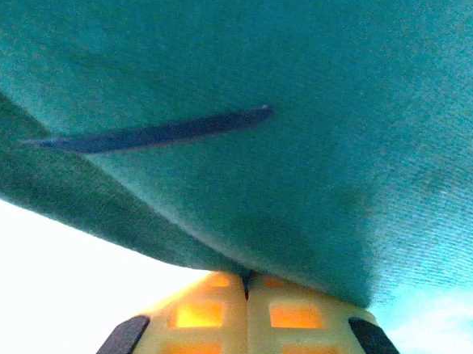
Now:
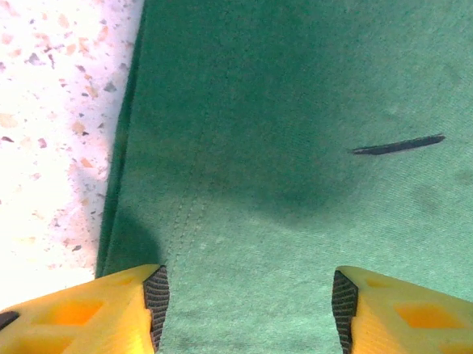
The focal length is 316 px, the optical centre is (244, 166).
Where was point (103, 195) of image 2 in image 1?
out of view
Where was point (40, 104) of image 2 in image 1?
out of view
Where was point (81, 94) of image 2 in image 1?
out of view
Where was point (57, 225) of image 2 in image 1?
out of view
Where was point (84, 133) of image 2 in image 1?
out of view
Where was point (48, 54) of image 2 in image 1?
out of view
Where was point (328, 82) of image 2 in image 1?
out of view
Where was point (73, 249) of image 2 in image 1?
out of view
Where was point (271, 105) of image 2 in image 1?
out of view
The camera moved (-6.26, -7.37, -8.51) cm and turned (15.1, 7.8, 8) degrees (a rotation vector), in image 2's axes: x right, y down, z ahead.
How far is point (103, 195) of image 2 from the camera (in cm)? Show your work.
Same point in image 1: out of view, so can't triangulate
Depth ≈ 8.8 cm
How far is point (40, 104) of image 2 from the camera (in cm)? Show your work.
Same point in image 1: out of view, so can't triangulate
Depth ≈ 7.5 cm
